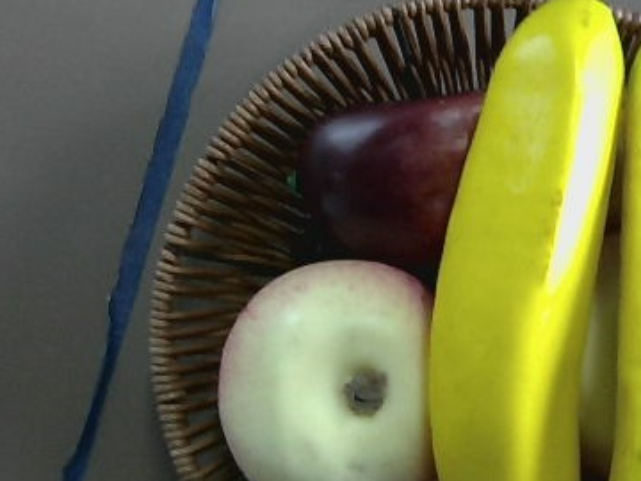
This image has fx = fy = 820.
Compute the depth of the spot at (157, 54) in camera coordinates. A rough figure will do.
34 cm
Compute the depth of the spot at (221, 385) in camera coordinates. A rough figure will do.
27 cm
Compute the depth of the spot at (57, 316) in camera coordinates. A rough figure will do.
34 cm
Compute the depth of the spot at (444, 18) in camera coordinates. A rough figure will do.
28 cm
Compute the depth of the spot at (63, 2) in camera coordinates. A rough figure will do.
34 cm
